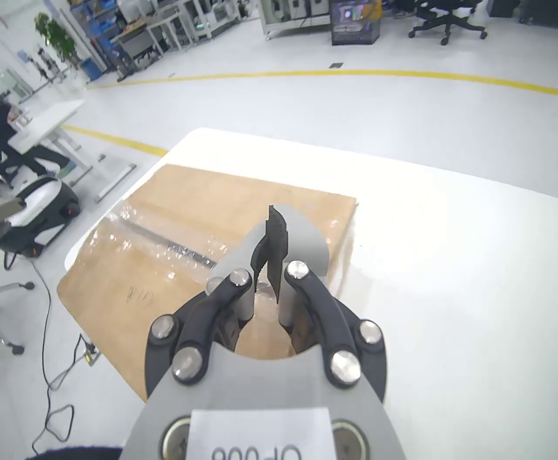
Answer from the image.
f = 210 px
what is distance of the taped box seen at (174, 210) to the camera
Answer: 27.0 centimeters
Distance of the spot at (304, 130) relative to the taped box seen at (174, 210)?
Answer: 150.9 centimeters
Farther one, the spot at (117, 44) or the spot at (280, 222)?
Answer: The spot at (117, 44)
